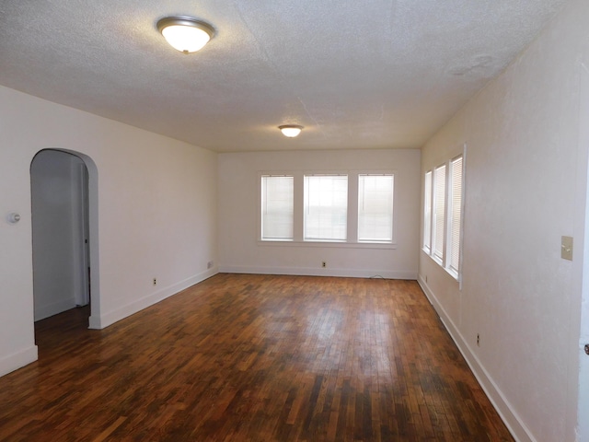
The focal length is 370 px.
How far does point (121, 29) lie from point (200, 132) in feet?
10.7

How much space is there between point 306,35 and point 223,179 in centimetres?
593

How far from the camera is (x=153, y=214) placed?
5.57m

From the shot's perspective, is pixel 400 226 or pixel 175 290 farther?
pixel 400 226

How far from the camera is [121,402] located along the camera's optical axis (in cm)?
286

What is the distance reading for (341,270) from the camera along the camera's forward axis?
7.64 metres

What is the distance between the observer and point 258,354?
377 cm

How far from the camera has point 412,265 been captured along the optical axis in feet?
24.2

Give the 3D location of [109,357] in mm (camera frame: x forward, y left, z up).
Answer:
(3691, 1849, -1369)

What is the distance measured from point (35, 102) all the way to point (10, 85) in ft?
1.18

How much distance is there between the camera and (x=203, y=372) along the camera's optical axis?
3.38m

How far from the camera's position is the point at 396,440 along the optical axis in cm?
242

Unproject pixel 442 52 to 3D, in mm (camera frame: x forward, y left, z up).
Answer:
(2547, -1021, 1167)

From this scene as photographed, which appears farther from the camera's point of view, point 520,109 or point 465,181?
point 465,181

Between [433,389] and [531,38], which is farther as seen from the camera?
[433,389]

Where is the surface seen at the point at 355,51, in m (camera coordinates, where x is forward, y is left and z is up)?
(2.53, -0.42, 1.17)

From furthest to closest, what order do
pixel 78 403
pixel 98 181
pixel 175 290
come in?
pixel 175 290, pixel 98 181, pixel 78 403

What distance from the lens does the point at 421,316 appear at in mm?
5023

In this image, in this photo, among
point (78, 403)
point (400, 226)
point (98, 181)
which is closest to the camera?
point (78, 403)

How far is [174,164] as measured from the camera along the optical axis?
20.2 ft

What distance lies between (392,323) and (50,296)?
4.66m

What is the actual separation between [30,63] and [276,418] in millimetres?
3209

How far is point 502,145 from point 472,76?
25.6 inches
